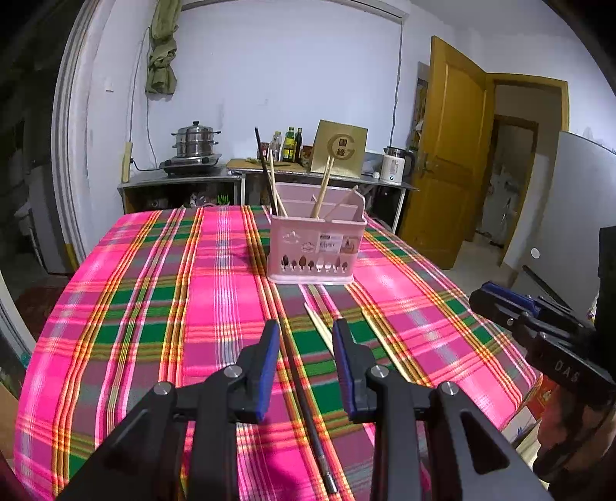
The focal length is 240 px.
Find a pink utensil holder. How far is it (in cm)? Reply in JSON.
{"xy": [318, 247], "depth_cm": 35.7}
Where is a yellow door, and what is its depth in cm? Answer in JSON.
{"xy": [443, 154], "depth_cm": 137.5}
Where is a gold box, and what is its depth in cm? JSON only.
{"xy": [339, 150], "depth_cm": 120.0}
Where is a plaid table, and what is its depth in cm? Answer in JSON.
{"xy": [154, 308], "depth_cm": 28.2}
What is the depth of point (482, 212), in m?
2.780
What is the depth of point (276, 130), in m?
1.459
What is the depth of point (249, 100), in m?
1.307
